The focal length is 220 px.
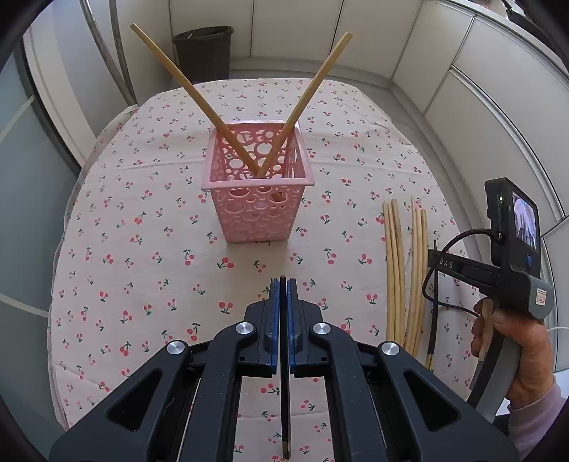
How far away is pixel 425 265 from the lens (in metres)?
0.236

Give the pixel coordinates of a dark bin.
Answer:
(203, 50)

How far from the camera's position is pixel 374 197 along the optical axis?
0.912 feet

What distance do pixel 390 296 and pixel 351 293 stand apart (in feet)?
0.156

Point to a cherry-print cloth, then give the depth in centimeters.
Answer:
(142, 249), 21.1 centimeters

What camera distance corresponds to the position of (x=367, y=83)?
1.006 m

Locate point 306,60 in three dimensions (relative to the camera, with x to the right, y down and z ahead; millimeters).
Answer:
(114, -897, 883)

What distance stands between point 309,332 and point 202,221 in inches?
7.78

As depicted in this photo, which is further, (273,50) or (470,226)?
(273,50)

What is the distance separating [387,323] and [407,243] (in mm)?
108

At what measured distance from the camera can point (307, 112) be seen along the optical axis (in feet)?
1.103

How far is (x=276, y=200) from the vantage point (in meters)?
0.165

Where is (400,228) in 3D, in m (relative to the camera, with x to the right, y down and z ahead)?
(0.150, -0.004, 0.256)

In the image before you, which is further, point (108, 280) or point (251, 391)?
point (108, 280)

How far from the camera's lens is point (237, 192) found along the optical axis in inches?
5.94

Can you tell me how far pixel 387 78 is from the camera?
94.7 centimetres

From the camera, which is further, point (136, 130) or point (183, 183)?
point (136, 130)

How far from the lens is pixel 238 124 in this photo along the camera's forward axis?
172 mm

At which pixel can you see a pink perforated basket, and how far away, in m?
(258, 213), 0.180 m

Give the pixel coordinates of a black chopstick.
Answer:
(285, 391)

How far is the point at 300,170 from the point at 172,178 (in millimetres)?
188
